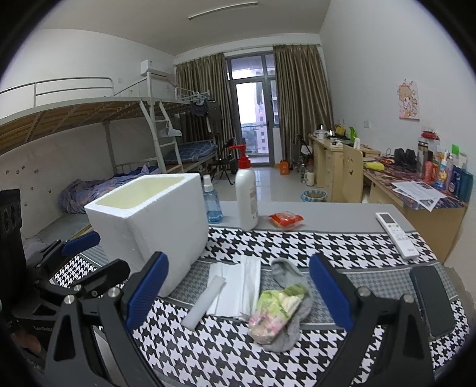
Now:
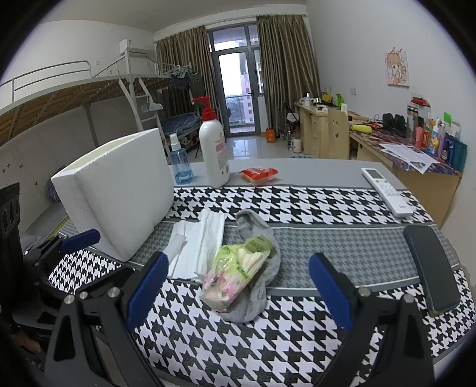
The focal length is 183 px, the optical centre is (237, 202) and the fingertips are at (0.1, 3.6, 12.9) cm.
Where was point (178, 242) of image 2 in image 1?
[218, 283]
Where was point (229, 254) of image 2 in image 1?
[272, 298]
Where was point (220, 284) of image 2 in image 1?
[265, 323]
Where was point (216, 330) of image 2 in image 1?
[258, 358]
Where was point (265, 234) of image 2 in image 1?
[301, 282]
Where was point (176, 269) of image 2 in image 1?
[218, 308]
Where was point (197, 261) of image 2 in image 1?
[242, 303]
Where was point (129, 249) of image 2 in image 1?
[169, 286]
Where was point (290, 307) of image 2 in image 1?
[318, 338]
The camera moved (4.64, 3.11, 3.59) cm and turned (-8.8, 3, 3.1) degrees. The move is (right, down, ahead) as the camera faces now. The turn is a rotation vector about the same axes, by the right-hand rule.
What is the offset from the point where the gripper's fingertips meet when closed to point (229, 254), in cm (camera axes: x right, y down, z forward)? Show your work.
Match in image 1: (272, 298)
Lens distortion: too large to triangulate
Depth ≈ 18.7 cm
Right of the camera ≈ -0.8 cm
Down from the camera ≈ 5.5 cm
From the fingertips = (right, down, depth) − fingertips = (-0.8, 5.5, 18.7) − (0.1, 3.6, 12.9) = (-0.9, 1.9, 5.8) cm
Would closing now pinch that exact spot? no
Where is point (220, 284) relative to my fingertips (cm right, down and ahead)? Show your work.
Match in image 1: (265, 323)
Lens distortion: too large to triangulate
Depth ≈ 15.9 cm
Right of the camera ≈ -1.6 cm
Down from the camera ≈ 7.7 cm
From the fingertips = (right, down, depth) − fingertips = (-1.6, 7.7, 15.9) − (0.1, 3.6, 12.9) = (-1.7, 4.1, 3.0) cm
Would closing now pinch that exact spot? no
